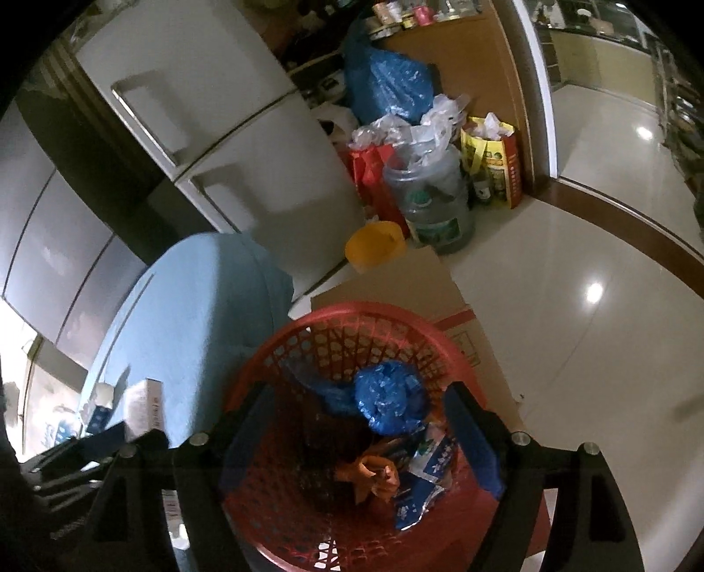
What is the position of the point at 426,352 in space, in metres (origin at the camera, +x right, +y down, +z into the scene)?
(0.058, 0.035, 0.215)

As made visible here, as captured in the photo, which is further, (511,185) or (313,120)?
(511,185)

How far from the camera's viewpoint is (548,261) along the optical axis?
29.29 inches

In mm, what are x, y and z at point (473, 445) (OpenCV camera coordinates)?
(40, 47, 79)

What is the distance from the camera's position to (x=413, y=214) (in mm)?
854

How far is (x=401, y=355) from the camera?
9.46 inches

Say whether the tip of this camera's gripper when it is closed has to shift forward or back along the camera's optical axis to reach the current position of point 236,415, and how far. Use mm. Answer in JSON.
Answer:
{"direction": "back", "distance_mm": 41}

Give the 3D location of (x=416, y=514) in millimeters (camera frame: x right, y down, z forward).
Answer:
(51, 174, 178)

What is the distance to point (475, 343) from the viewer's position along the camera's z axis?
1.033 ft

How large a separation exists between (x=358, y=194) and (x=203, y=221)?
892 millimetres

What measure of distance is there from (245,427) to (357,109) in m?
1.307

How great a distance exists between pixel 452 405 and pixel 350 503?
0.666ft

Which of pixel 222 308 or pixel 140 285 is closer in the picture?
pixel 222 308

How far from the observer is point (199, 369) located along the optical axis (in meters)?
0.220

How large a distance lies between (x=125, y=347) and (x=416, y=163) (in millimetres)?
931

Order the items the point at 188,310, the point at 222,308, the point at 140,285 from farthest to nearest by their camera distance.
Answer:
the point at 140,285, the point at 188,310, the point at 222,308

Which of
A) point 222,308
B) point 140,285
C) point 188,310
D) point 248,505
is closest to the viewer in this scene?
point 248,505

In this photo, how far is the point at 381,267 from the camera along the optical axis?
43.0cm

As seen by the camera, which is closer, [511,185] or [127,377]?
[127,377]

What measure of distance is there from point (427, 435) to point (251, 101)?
94.9 cm

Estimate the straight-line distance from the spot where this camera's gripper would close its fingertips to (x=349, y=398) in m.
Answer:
0.115

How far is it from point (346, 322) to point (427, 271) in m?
0.192

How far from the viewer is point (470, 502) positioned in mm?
129

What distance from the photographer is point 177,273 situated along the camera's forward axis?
0.422 metres

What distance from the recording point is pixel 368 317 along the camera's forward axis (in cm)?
24.6

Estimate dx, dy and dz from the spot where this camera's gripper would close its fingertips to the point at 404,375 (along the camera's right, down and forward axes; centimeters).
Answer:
(3.8, 1.8, 8.8)

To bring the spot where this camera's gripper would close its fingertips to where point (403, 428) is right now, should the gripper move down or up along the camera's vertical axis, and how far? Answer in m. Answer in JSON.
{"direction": "down", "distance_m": 0.064}
